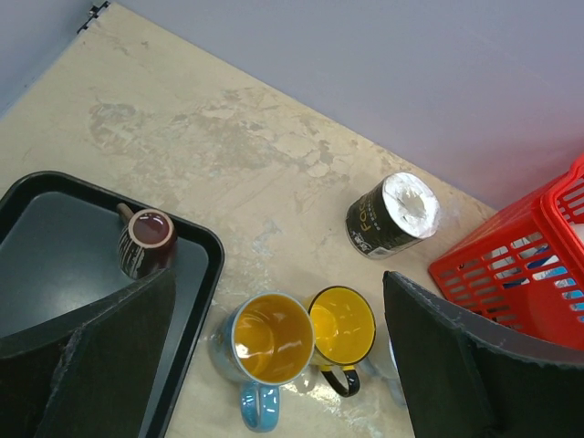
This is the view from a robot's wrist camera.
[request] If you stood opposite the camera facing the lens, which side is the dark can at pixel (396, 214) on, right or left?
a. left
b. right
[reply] a.
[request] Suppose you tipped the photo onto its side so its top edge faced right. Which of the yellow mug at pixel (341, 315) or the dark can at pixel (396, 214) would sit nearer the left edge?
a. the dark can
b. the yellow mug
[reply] b.
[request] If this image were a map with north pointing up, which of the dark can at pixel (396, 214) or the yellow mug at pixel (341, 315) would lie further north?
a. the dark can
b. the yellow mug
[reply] a.
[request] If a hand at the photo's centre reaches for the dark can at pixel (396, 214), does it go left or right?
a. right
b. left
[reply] a.
